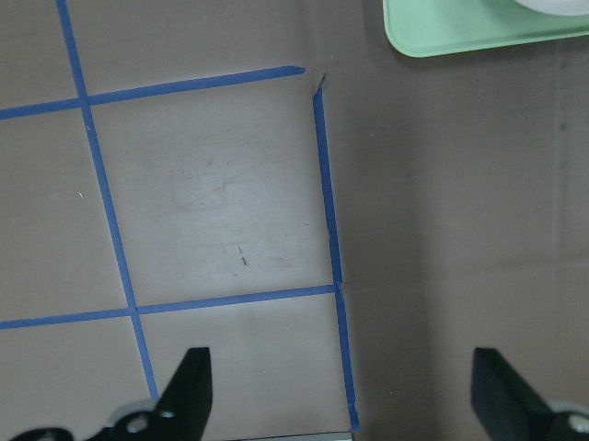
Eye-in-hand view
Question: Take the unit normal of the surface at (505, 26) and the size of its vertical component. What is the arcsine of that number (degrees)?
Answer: about 90 deg

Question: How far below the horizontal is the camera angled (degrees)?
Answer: about 76 deg

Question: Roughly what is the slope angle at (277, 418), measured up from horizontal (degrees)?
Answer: about 0 deg

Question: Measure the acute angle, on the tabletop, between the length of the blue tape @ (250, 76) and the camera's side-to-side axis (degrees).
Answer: about 8 deg

